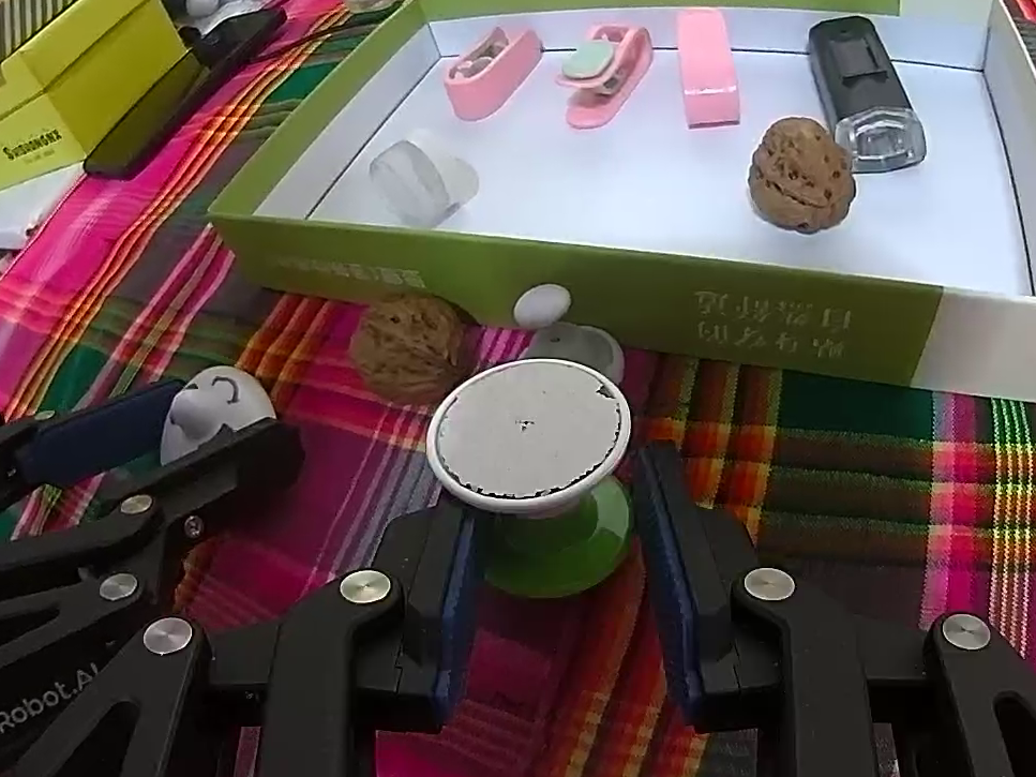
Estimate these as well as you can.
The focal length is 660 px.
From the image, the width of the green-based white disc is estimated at 1.1 inches.
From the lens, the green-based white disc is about 4.0 inches away.
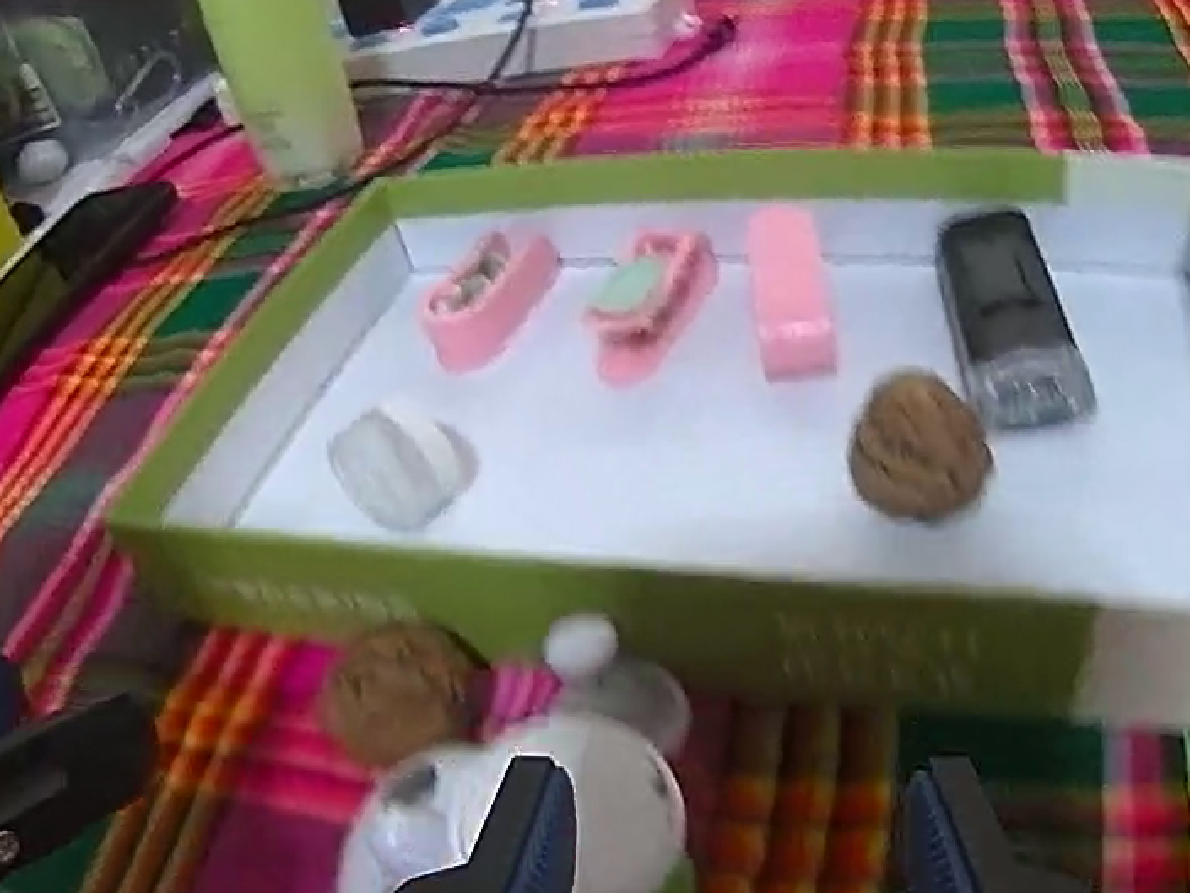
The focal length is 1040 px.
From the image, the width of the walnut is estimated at 1.1 inches.
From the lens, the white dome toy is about 5.5 inches away.
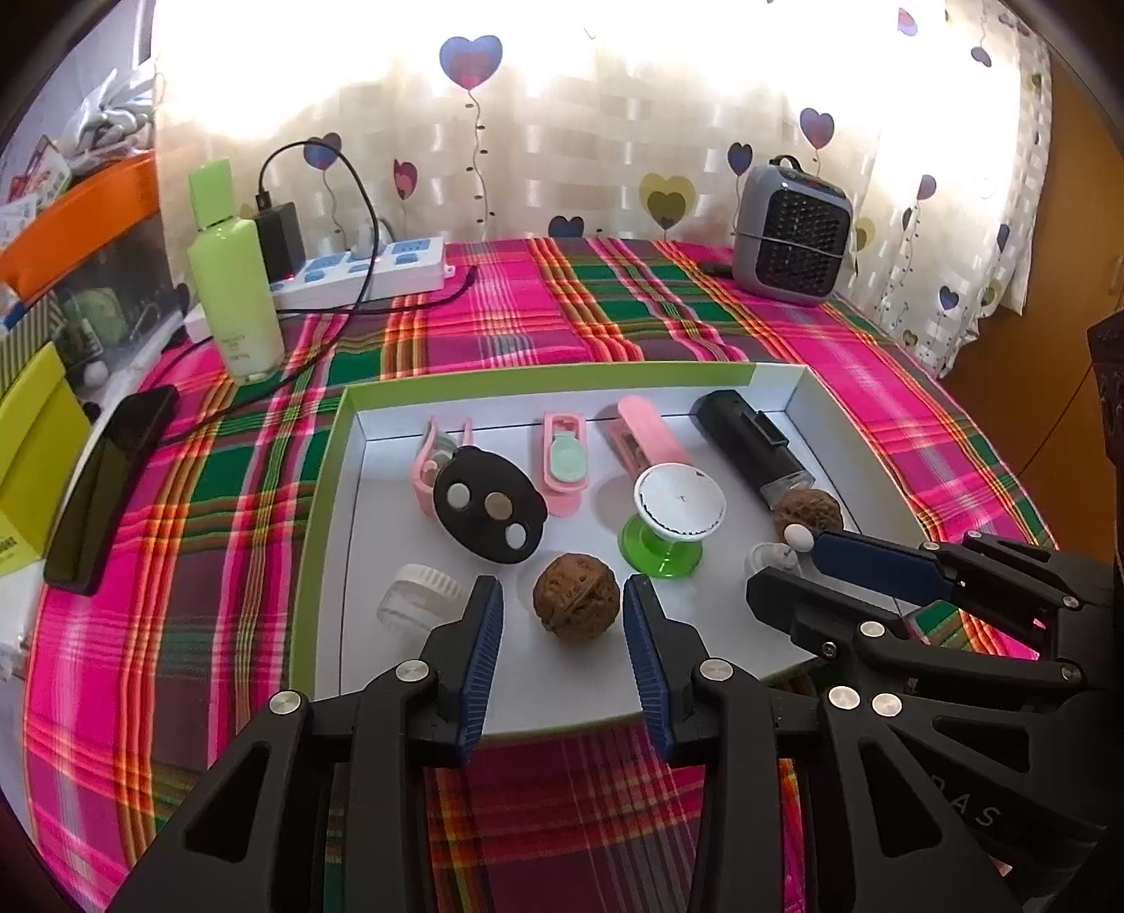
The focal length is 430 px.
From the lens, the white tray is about 5.7 inches away.
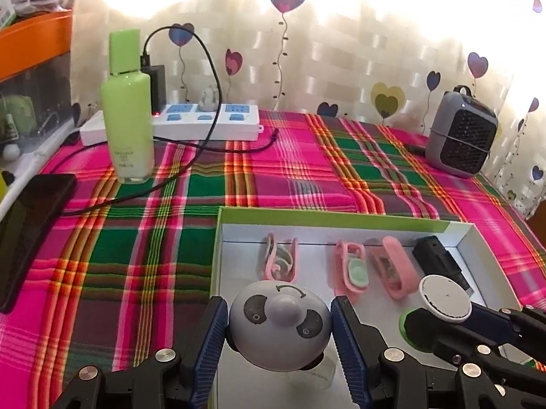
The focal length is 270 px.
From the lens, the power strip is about 12.1 inches away.
